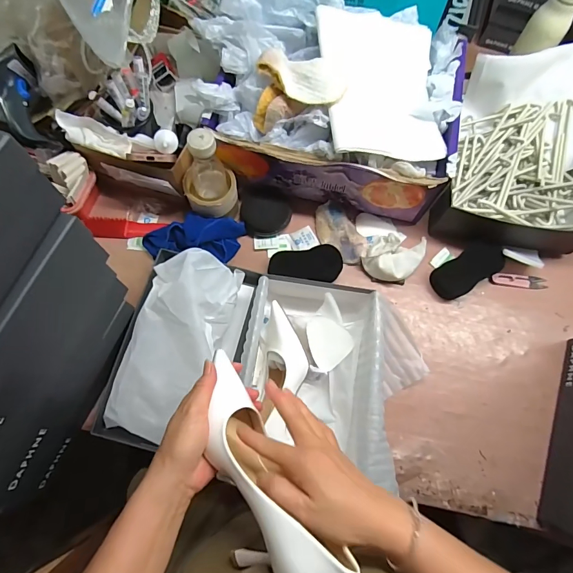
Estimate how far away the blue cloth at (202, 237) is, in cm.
66.5
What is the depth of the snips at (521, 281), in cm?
67.9
